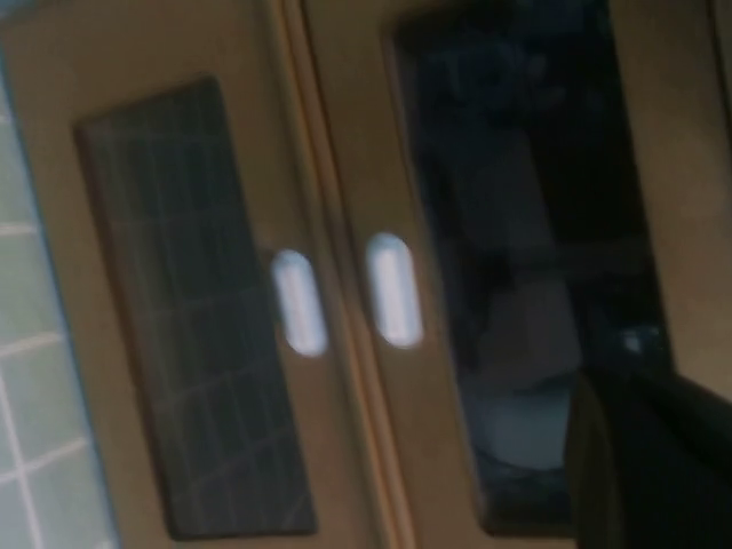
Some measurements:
Behind the spot at (713, 135), at a greater camera distance, sits the spot at (427, 375), by 5 centimetres.
The spot at (211, 33) appears at a camera distance of 26 centimetres.
Measured from the camera, the spot at (104, 145) is 29 centimetres away.
Straight-line distance, the spot at (104, 145) to the spot at (249, 283): 9 centimetres.
From the spot at (427, 375) to the spot at (713, 135) it is 12 centimetres.
